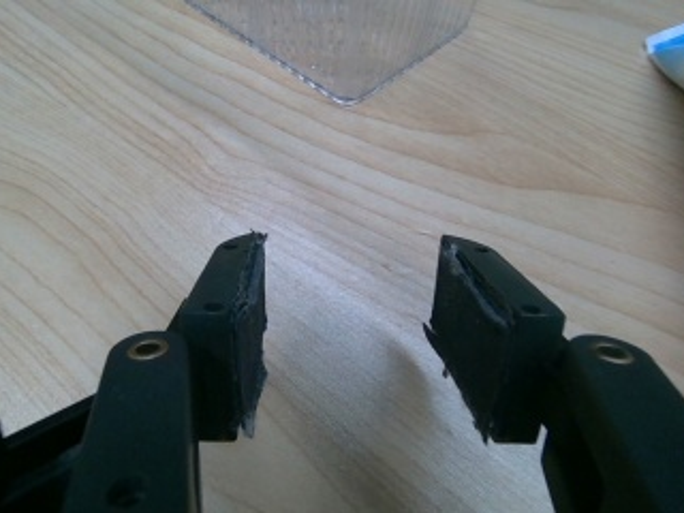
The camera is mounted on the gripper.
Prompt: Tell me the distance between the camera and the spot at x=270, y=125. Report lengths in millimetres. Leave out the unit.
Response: 160

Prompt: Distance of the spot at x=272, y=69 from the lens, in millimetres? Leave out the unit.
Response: 176

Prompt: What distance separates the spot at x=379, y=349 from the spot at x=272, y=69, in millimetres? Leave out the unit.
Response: 116

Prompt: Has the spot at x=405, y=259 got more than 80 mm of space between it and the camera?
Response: Yes

